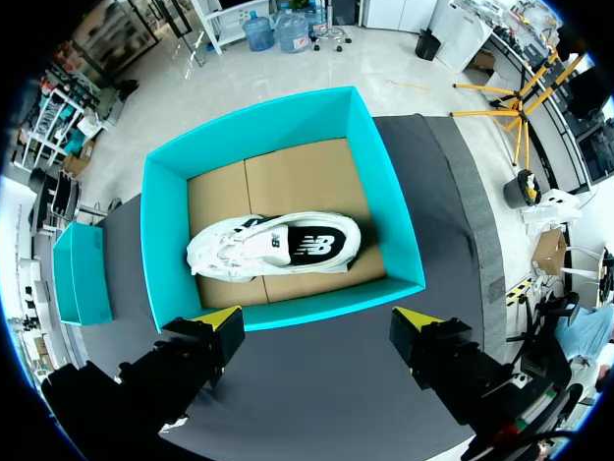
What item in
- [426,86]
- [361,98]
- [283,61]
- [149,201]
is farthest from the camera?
[283,61]

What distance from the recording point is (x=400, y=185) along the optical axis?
362mm

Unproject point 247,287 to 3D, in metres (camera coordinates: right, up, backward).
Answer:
(-0.109, -0.102, -0.353)

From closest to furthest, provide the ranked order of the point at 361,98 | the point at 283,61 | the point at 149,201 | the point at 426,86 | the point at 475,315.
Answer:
the point at 361,98 → the point at 149,201 → the point at 475,315 → the point at 426,86 → the point at 283,61

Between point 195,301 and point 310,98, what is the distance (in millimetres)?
401

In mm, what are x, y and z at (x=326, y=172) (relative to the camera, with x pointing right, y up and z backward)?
(36, 108, -372)

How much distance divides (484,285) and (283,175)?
48.7 centimetres

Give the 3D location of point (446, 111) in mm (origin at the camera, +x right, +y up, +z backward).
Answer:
(1141, 1007, -1216)

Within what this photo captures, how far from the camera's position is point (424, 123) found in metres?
0.379

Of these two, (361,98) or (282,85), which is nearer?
(361,98)

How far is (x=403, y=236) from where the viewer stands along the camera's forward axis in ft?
0.757

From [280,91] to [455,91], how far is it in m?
1.622

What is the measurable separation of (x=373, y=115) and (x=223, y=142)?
4.277ft

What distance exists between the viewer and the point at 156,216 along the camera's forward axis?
0.933 feet

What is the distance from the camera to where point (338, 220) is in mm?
255

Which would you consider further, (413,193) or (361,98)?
(413,193)

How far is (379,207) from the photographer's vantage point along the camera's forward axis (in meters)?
0.297

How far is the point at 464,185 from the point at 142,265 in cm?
77.6

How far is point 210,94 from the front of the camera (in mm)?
1430

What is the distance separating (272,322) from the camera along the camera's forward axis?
8.33 inches

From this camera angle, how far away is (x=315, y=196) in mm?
367

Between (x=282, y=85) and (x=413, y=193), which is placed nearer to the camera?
(x=413, y=193)

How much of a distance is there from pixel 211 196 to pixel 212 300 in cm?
20.6
